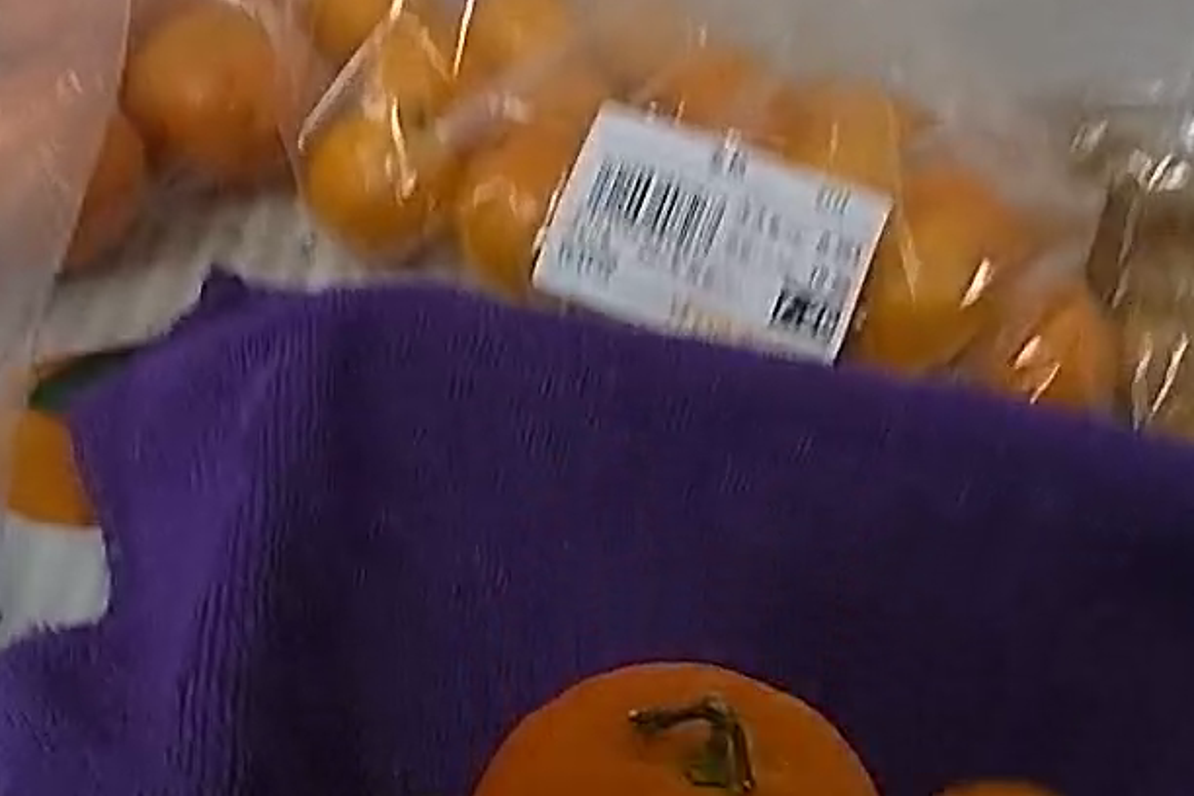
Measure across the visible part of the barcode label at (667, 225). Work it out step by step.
Actual span ≈ 5.8 cm
Edges: (559, 190), (865, 290)
Apparent span = √((865 - 559)² + (290 - 190)²) = 322 px
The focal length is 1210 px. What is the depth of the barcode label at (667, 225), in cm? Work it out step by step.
Depth = focal length · actual span / apparent span = 1210 · 5.8 / 322 = 21.8 cm
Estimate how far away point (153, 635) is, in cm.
12.9
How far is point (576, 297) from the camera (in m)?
0.212
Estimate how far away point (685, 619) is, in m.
0.174
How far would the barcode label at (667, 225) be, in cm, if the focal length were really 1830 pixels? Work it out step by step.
Depth = focal length · actual span / apparent span = 1830 · 5.8 / 322 = 33.0 cm
